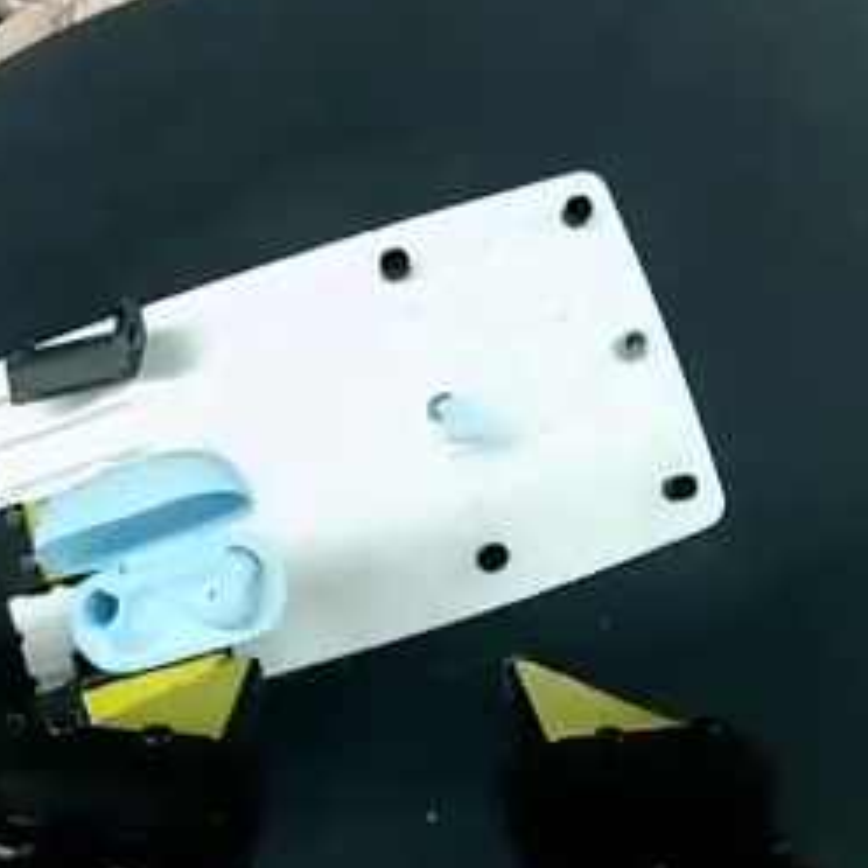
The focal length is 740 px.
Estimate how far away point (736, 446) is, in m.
0.29
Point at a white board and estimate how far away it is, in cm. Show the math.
Location: (306, 369)
Endpoints: (277, 265), (401, 637)
Size in the image = √((401 − 277)² + (637 − 265)²) = 392 px
True size ≈ 15.7 cm
Depth = focal length × true size ÷ size in the image = 740 × 15.7 ÷ 392 = 29.6 cm
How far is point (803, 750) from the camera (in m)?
0.27
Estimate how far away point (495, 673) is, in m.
0.28
